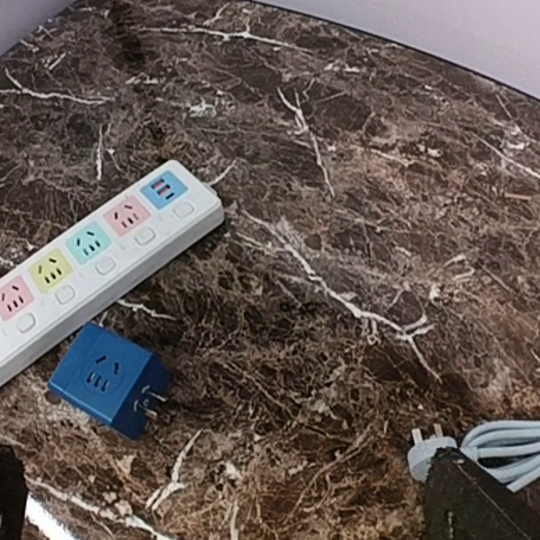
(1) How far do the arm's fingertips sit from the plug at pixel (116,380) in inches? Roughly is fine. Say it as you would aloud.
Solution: nine inches
